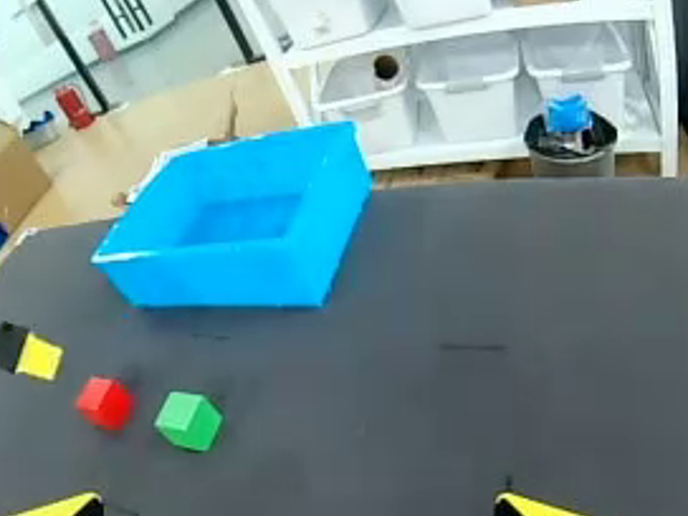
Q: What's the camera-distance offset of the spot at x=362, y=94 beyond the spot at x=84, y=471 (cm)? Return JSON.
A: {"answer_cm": 127.5}
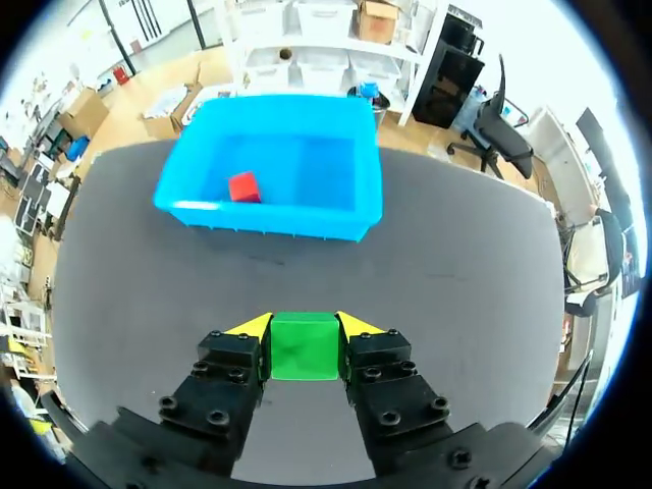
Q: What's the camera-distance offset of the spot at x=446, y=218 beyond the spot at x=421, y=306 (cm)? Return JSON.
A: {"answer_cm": 3.5}
